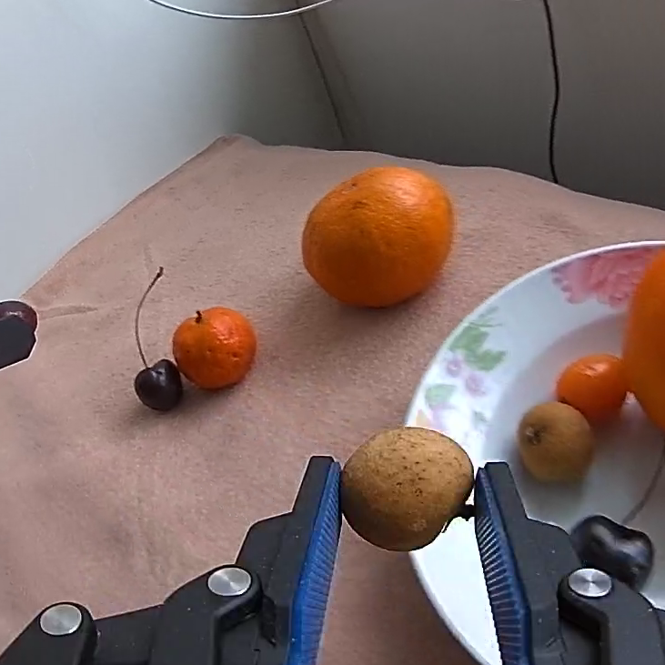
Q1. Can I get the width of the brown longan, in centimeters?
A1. 2.9 centimetres

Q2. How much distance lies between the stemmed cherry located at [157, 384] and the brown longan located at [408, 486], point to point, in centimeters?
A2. 18.2 centimetres

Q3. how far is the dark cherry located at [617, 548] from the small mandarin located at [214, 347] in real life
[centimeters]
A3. 18.6 centimetres

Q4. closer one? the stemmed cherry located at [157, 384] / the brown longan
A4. The brown longan

